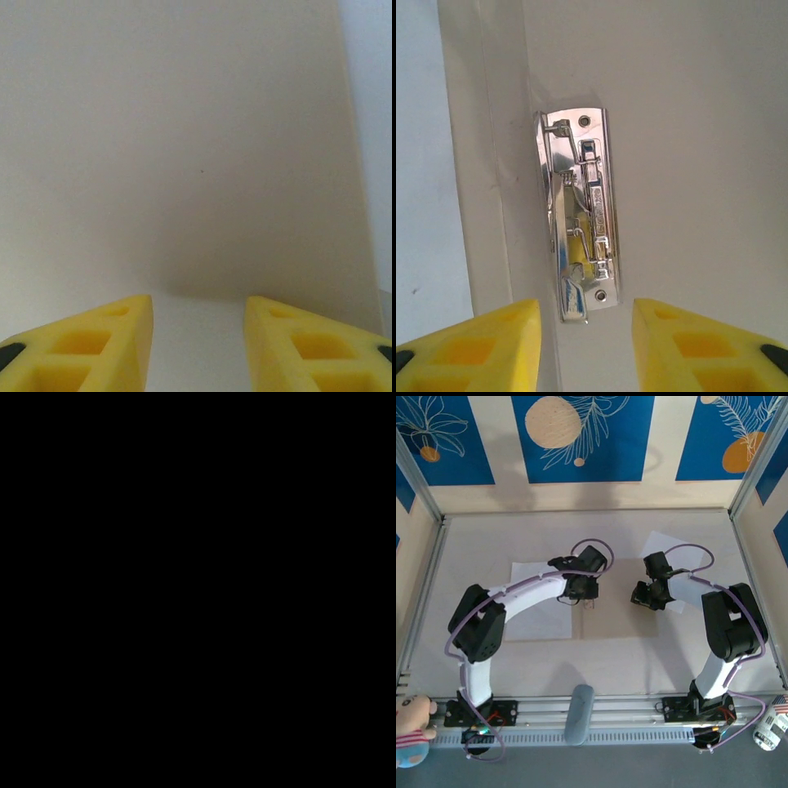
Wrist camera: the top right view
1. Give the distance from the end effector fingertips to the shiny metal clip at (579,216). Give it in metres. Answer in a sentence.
Measured from the fingertips, the shiny metal clip at (579,216) is 0.074 m away.
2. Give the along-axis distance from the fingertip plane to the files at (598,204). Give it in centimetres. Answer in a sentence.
The forward offset of the files at (598,204) from the gripper's fingertips along the gripper's pointing direction is 7.7 cm.
